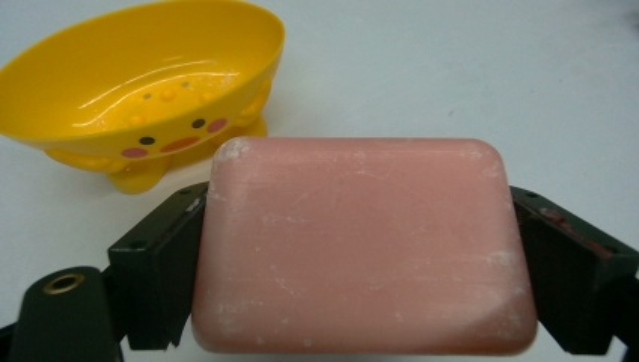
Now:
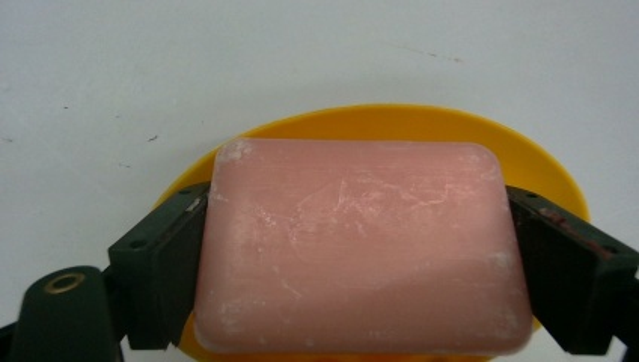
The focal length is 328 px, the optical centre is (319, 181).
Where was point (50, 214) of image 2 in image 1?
out of view
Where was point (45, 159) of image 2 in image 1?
out of view
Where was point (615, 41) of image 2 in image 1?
out of view
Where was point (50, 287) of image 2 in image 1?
on the gripper
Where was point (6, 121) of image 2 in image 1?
out of view
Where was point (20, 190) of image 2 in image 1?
out of view
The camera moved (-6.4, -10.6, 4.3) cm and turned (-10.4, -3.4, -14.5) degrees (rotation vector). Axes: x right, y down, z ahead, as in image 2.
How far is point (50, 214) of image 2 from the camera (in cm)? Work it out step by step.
In image 1: out of view, so can't triangulate
Estimated depth ≈ 13.7 cm
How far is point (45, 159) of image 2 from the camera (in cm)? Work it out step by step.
In image 1: out of view, so can't triangulate
Estimated depth ≈ 14.4 cm
